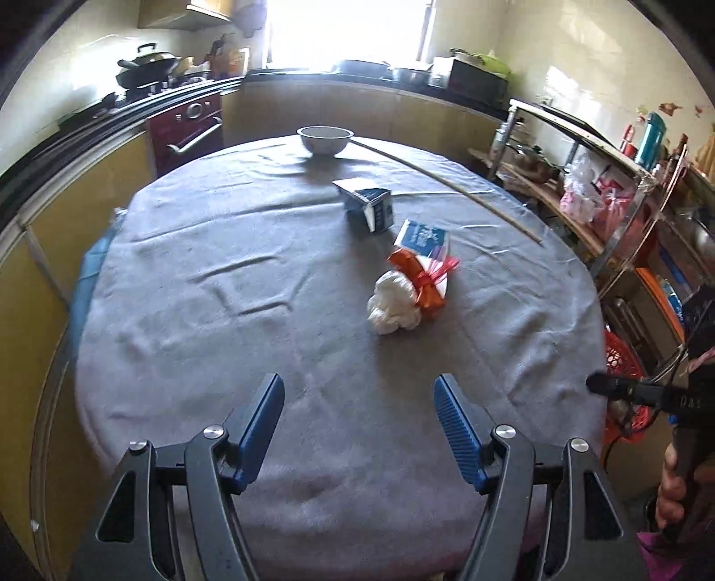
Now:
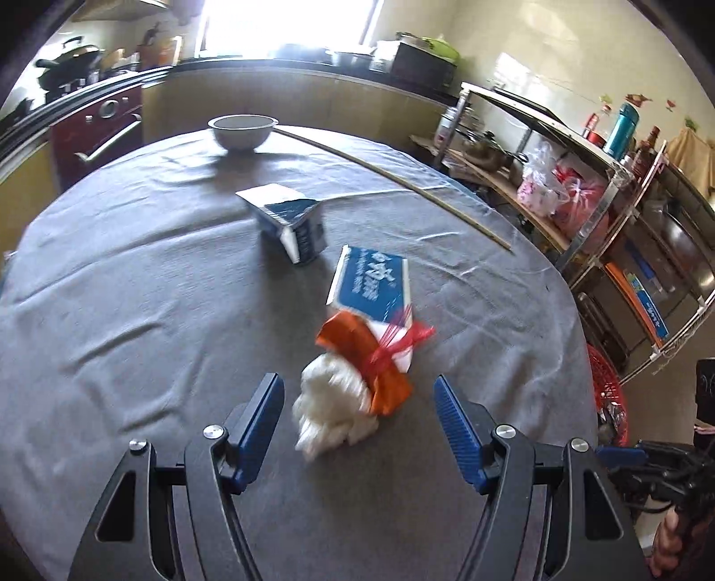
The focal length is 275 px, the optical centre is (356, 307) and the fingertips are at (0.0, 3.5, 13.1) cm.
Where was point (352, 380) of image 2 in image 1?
[406, 282]
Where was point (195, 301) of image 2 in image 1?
[301, 246]
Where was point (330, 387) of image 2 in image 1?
[393, 285]
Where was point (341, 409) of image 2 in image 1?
[398, 299]
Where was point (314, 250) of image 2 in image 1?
[385, 224]
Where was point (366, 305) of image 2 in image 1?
[417, 248]
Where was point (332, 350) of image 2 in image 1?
[395, 268]
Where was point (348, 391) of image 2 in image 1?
[403, 287]
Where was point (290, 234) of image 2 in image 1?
[370, 209]
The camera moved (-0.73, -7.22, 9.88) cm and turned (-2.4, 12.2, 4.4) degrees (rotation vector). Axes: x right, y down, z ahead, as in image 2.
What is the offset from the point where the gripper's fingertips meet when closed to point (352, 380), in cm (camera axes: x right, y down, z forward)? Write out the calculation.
In image 1: (406, 282)
Lens distortion: small
With the camera's turn undone = (406, 282) rotated by (2.4, -12.2, -4.4) degrees = (345, 269)
Parallax in y = 269 − 380 = -111 px
Pixels from centre = 269 − 307 = -38 px
Depth = (focal length × move down − pixels from centre × move ahead) ÷ parallax = (275 × (-7.22) − (-38) × 9.88) ÷ (-111) = (-1985.5 − (-375.44)) ÷ (-111) = -1610.06 ÷ (-111) = 14.5 cm
Right of the camera = (x − centre x) × depth ÷ focal length = (352 − 356) × 14.5 ÷ 275 = -0.2 cm
Down from the camera = (y − centre y) × depth ÷ focal length = (380 − 307) × 14.5 ÷ 275 = 3.8 cm
Offset = (right, down, depth) − fingertips = (-0.2, 3.8, 14.5) − (0.0, 3.5, 13.1) = (-0.2, 0.3, 1.4) cm
If I closed now, would that point be between the fingertips? maybe
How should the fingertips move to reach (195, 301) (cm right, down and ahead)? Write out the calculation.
In image 1: (301, 246)
Lens distortion: significant, but it mostly cancels in the depth
With the camera's turn undone = (301, 246) rotated by (2.4, -12.2, -4.4) degrees = (230, 236)
Parallax in y = 236 − 301 = -65 px
Pixels from centre = 236 − 307 = -71 px
Depth = (focal length × move down − pixels from centre × move ahead) ÷ parallax = (275 × (-7.22) − (-71) × 9.88) ÷ (-65) = (-1985.5 − (-701.48)) ÷ (-65) = -1284.02 ÷ (-65) = 19.8 cm
Right of the camera ≈ -13.3 cm
Down from the camera ≈ -0.5 cm
Offset = (right, down, depth) − fingertips = (-13.3, -0.5, 19.8) − (0.0, 3.5, 13.1) = (-13.3, -4.0, 6.7) cm
If I closed now, would that point be between the fingertips? no
